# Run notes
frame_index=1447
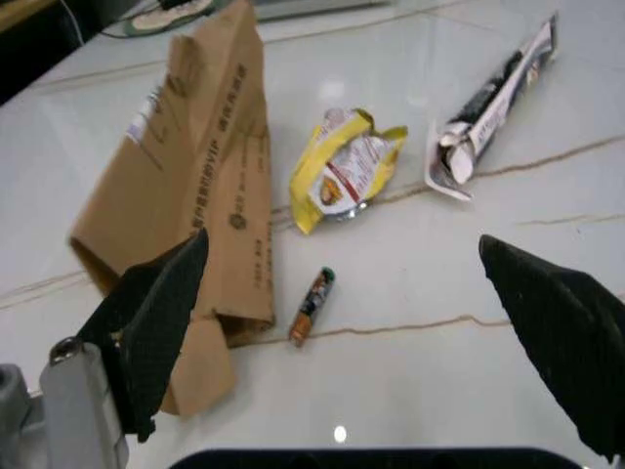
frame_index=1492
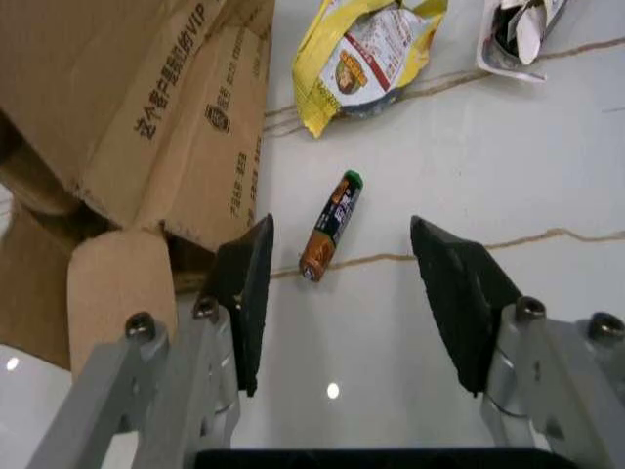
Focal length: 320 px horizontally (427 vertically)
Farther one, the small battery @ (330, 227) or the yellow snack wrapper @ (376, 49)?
yellow snack wrapper
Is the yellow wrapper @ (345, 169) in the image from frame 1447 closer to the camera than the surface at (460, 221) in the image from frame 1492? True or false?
False.
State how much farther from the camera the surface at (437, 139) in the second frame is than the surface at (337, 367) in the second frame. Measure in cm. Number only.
4.9
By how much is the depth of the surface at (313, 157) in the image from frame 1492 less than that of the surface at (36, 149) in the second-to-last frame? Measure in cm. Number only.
23.0
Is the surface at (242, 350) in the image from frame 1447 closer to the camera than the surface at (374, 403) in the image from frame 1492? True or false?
False.
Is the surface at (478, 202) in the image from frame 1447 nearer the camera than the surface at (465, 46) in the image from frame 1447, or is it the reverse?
surface at (478, 202) in the image from frame 1447
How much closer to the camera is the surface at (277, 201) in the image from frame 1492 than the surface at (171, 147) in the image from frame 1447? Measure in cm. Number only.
6.3
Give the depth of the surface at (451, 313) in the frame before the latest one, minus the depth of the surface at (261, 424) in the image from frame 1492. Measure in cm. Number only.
7.6
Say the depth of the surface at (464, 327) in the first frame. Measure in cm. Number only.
17.4
